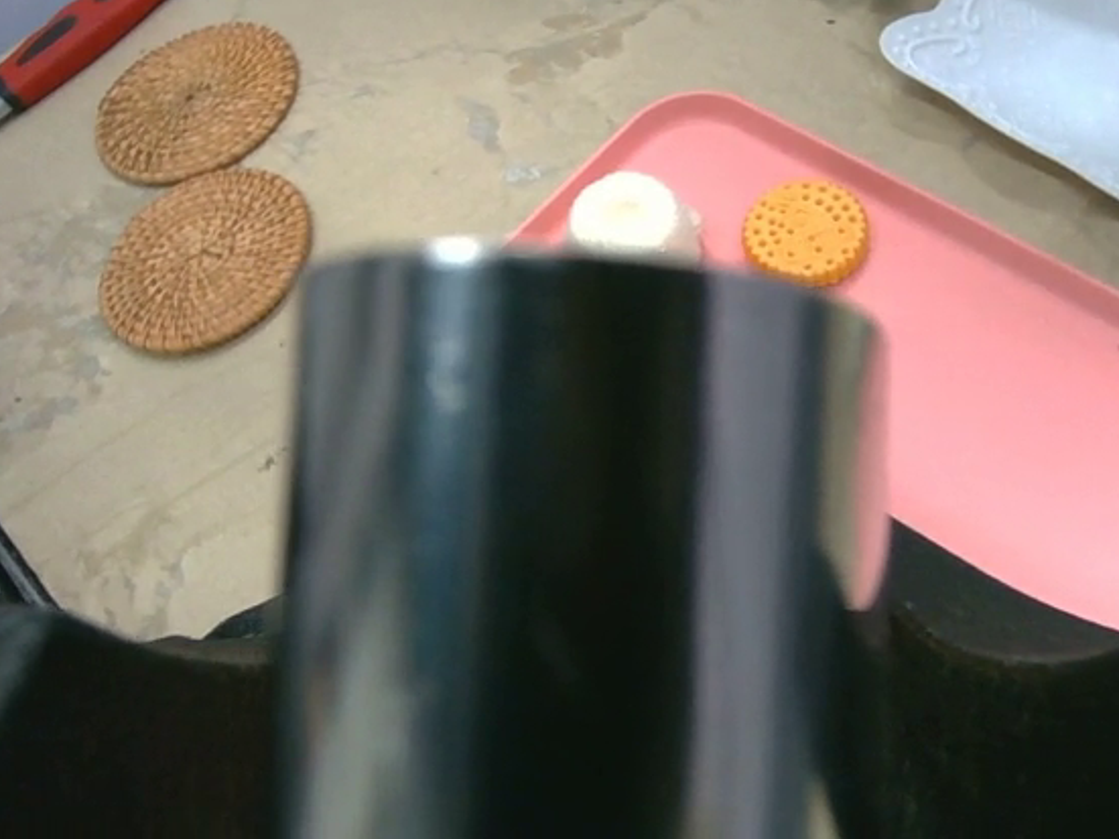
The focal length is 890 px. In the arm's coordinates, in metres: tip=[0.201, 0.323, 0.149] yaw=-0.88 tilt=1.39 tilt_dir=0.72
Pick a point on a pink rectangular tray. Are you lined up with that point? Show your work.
Pink rectangular tray: at (1117, 464)
Spot straight below the gripper: (720, 634)
Gap right in the picture ≈ 0.133 m
Gap up in the picture ≈ 0.051 m
Picture right, in the arm's axes = (cos(yaw), sin(yaw)) = (cos(-0.88), sin(-0.88)) = (0.637, -0.771)
Picture up, in the arm's axes = (-sin(yaw), cos(yaw)) = (0.771, 0.637)
Move = gap right · picture right + gap up · picture up = 0.133 · (0.637, -0.771) + 0.051 · (0.771, 0.637) = (0.124, -0.070) m
Target = tip + move = (0.201, 0.323) + (0.124, -0.070) = (0.325, 0.253) m
Length of the move = √(0.124² + (-0.070)²) = 0.142 m
Lined up (within 0.02 m)? 0.142 ≥ 0.02, so no
